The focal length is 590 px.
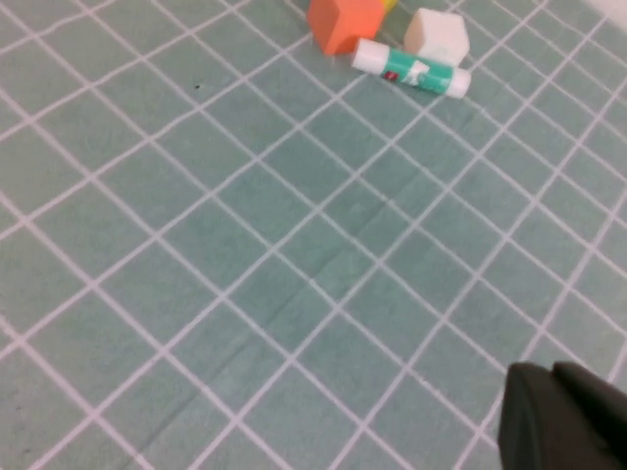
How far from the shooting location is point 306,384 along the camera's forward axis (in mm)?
307

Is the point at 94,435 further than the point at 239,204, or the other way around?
the point at 239,204

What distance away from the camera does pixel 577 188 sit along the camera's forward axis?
1.410 ft

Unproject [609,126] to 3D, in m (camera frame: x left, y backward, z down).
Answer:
(-0.239, -0.469, -0.092)

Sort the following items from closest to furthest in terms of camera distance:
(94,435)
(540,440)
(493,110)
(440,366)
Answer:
(540,440) < (94,435) < (440,366) < (493,110)

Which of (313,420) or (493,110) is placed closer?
(313,420)

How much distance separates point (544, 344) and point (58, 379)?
272mm

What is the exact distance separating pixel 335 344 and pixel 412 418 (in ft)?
0.183

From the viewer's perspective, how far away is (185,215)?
336mm

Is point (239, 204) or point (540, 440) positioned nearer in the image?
point (540, 440)

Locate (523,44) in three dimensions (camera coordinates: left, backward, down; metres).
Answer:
(-0.177, -0.487, -0.162)

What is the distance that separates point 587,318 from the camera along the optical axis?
14.86 inches

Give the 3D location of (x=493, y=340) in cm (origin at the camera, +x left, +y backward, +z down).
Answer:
(-11.1, -35.3, 5.8)

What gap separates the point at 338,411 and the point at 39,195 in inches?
7.66

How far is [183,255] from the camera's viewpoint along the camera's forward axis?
32.4cm

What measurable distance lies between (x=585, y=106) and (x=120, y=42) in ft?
1.153

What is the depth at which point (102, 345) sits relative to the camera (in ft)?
0.944

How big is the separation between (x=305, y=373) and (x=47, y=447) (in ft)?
0.408

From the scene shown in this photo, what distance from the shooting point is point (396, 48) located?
447 millimetres

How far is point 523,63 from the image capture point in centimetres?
47.6

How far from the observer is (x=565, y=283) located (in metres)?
0.387

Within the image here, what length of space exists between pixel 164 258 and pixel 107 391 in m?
0.076

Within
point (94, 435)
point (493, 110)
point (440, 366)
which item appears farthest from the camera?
point (493, 110)
